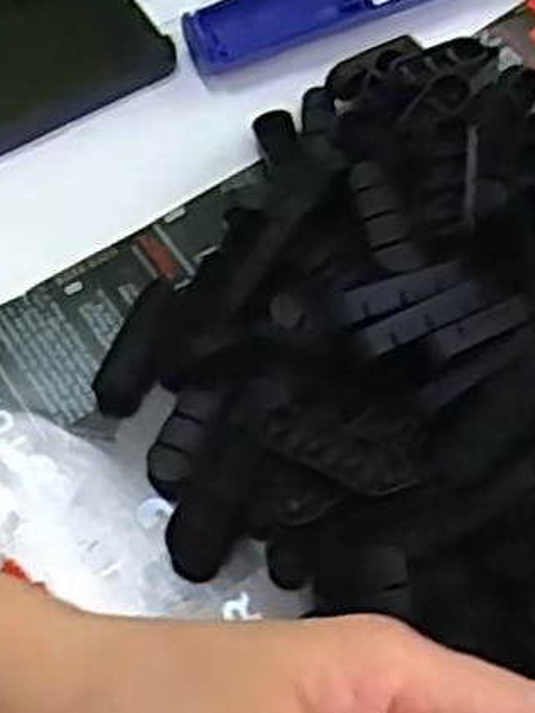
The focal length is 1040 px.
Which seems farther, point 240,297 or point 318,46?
point 318,46

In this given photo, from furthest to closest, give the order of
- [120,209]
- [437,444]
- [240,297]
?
1. [120,209]
2. [240,297]
3. [437,444]

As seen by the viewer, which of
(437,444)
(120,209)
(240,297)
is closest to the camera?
(437,444)

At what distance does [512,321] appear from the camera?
0.315 m

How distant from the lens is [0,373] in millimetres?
370

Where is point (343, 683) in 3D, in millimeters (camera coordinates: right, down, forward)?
(16, 70, 226)

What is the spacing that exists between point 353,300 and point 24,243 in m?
0.147

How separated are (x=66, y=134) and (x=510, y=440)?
0.223 meters

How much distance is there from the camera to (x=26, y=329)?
14.86 inches

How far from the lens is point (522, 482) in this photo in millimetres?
306

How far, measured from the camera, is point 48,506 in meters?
0.348

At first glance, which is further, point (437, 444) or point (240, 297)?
point (240, 297)

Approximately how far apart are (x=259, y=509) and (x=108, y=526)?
0.052m

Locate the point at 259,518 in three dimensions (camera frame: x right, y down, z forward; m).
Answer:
(-0.003, 0.052, 0.334)

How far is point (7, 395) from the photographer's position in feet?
1.201

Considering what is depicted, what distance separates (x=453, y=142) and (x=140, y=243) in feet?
0.420

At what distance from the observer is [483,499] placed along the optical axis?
30.7 cm

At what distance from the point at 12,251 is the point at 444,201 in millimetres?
167

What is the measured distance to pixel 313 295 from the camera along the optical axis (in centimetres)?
34.4

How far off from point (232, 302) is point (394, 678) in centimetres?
15.4

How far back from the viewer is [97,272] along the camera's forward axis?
0.391m

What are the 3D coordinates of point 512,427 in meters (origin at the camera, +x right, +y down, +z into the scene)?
(0.072, 0.021, 0.309)
